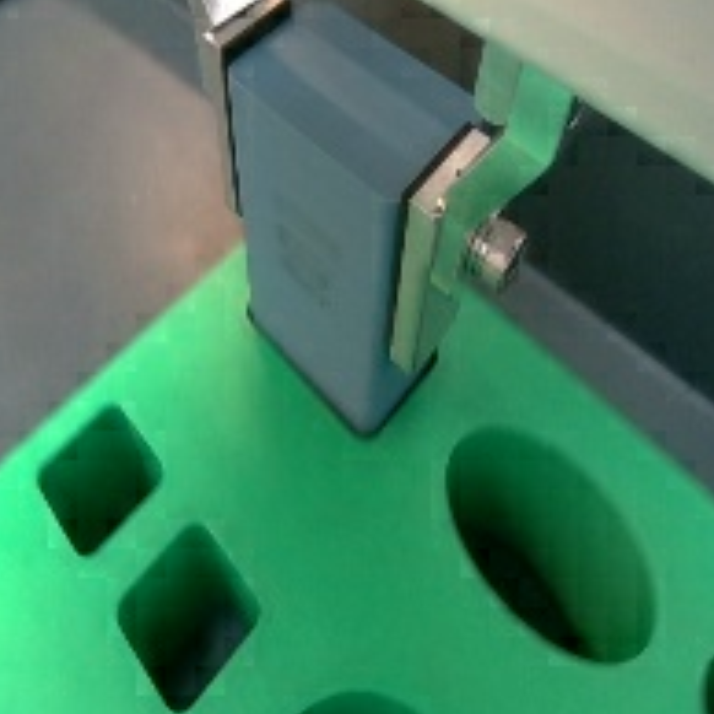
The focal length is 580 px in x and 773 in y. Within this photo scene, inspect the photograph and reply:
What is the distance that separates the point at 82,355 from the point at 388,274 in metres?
0.155

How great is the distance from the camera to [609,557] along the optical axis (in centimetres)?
15.9

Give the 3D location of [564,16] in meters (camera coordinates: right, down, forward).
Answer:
(0.025, -0.031, 0.072)

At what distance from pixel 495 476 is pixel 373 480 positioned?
44 millimetres

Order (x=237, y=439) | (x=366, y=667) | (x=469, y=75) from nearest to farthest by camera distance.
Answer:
1. (x=366, y=667)
2. (x=237, y=439)
3. (x=469, y=75)

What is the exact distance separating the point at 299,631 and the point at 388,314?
2.30 inches

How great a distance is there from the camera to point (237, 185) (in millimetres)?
143

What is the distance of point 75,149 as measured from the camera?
27.7 centimetres

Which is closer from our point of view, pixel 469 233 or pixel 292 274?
pixel 469 233

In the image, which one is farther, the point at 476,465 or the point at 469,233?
the point at 476,465

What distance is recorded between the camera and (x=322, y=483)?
5.88 inches

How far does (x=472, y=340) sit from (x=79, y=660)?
12.3 cm

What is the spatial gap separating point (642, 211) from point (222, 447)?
0.163 m

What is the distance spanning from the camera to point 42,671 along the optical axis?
12.3 cm

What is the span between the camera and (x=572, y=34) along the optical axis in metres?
0.073

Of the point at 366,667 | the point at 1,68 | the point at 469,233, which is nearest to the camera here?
the point at 469,233

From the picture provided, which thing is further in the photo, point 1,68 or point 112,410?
point 1,68

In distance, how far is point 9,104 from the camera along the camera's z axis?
0.292 metres

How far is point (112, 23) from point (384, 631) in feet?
1.036

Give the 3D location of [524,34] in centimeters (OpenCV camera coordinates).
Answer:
(2.1, -3.1, 7.6)

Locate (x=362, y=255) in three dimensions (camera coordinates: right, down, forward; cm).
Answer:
(0.1, -1.6, 12.0)

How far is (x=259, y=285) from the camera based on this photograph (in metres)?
0.156

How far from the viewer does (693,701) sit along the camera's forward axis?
0.131m
